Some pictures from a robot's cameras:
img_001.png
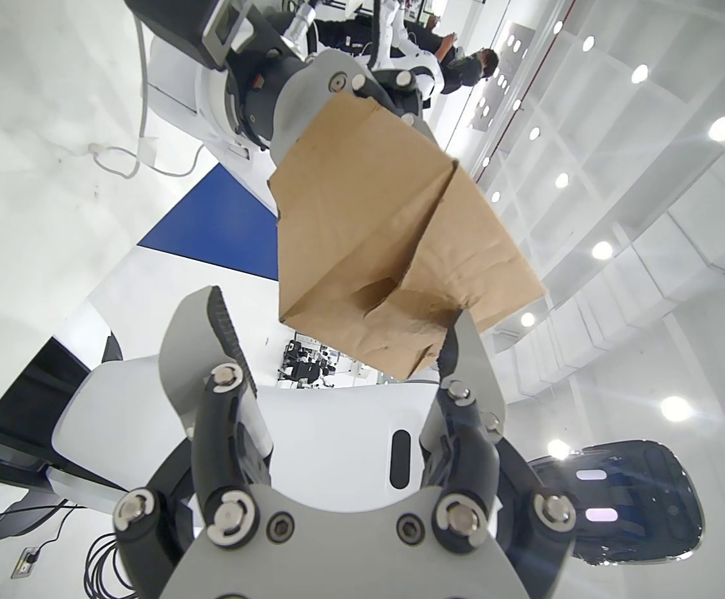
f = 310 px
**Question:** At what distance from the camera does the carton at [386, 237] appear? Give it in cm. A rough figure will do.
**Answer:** 11cm.

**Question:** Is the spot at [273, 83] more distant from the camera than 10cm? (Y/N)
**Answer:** Y.

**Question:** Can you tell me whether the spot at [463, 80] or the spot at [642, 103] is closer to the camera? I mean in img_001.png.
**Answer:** The spot at [463, 80].

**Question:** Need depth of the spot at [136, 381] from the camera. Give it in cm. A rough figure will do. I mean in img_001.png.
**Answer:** 40cm.

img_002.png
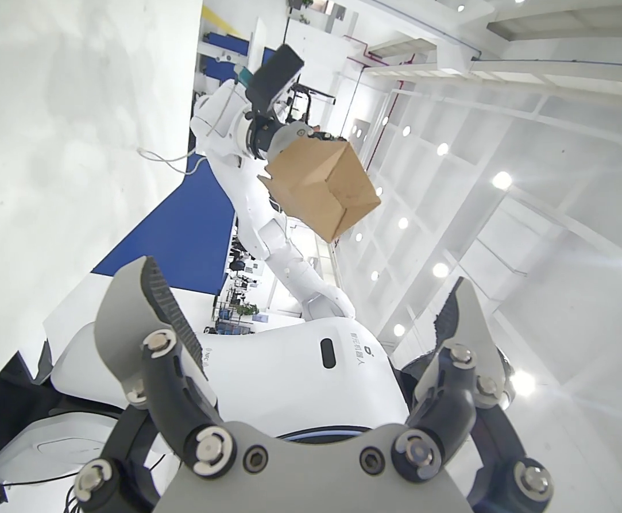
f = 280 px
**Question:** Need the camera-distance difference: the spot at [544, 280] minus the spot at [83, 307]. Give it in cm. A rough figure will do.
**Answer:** 211cm.

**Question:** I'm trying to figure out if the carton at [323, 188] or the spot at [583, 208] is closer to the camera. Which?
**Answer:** The carton at [323, 188].

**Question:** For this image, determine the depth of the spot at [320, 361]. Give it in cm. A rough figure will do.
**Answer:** 50cm.

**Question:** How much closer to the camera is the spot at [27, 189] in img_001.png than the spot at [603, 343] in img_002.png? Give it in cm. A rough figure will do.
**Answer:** 268cm.

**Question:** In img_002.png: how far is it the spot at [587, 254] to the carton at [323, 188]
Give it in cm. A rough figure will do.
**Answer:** 466cm.

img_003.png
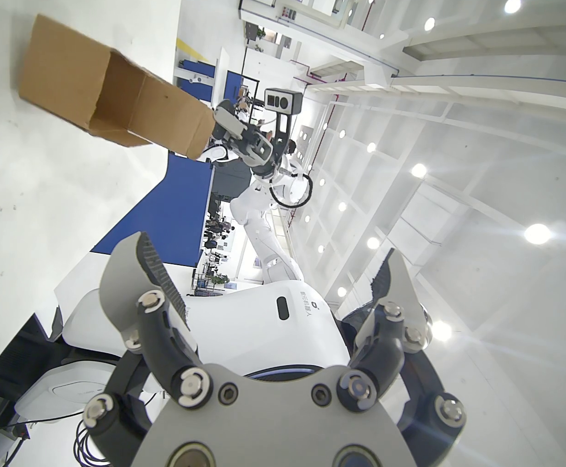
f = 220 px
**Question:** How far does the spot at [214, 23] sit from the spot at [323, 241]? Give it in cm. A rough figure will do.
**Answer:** 591cm.

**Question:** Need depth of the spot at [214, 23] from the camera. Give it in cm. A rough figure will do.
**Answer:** 368cm.

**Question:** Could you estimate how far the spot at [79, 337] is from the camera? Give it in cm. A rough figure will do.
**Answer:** 39cm.

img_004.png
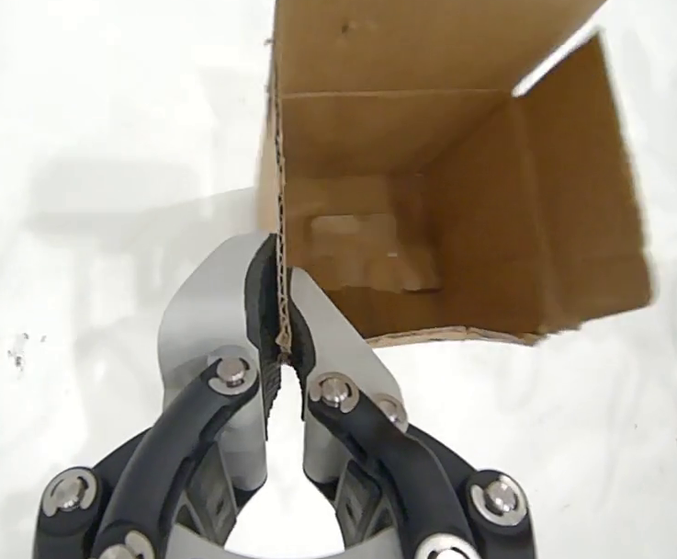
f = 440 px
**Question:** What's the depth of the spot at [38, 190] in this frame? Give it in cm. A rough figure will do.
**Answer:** 17cm.

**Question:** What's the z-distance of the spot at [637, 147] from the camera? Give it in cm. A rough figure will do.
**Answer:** 34cm.

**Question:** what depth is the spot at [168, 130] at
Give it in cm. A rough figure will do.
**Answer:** 19cm.

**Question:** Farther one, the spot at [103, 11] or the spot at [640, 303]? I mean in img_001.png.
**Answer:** The spot at [640, 303].

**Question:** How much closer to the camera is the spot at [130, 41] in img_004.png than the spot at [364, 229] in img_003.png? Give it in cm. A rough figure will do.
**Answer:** 551cm.

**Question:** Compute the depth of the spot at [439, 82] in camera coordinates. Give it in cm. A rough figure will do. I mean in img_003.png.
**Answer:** 399cm.

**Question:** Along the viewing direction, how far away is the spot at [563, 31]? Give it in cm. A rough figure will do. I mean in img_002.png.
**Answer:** 375cm.

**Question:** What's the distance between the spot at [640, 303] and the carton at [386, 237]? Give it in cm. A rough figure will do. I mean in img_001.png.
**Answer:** 499cm.

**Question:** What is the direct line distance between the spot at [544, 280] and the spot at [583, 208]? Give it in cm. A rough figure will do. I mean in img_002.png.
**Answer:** 109cm.

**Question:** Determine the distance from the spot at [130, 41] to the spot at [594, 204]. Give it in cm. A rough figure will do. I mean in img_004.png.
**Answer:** 20cm.

